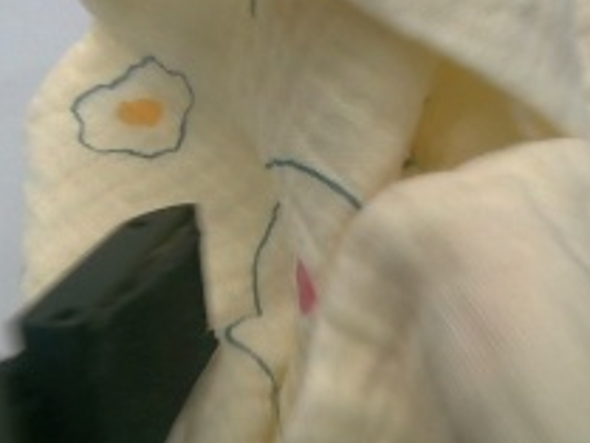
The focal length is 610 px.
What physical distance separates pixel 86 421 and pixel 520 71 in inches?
3.20

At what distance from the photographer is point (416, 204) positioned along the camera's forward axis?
84 millimetres

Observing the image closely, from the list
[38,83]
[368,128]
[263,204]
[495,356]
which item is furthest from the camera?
[38,83]

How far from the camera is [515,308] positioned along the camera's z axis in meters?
0.075

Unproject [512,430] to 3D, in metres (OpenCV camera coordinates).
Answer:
(0.026, 0.025, 0.069)

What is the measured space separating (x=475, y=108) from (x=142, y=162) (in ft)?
0.258

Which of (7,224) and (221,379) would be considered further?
(7,224)

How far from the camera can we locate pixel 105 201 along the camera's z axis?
142 mm

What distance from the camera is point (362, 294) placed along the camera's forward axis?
8.3 cm

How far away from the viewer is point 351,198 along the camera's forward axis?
96 mm

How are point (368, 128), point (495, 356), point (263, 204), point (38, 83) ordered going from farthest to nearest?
point (38, 83) > point (263, 204) > point (368, 128) > point (495, 356)

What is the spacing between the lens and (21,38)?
183 millimetres

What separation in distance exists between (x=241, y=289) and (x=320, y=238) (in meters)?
0.037

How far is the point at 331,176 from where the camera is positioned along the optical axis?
98 millimetres

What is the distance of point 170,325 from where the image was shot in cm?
9.2

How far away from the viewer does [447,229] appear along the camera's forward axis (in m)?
0.081

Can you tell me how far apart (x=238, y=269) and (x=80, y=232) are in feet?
0.113

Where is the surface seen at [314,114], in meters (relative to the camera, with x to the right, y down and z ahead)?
(0.004, -0.017, 0.101)

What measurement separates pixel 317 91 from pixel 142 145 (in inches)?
2.37

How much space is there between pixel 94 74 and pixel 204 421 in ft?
0.293

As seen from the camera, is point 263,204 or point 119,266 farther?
point 263,204

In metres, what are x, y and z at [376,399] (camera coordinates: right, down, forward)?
(0.011, 0.024, 0.081)

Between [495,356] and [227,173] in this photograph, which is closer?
[495,356]
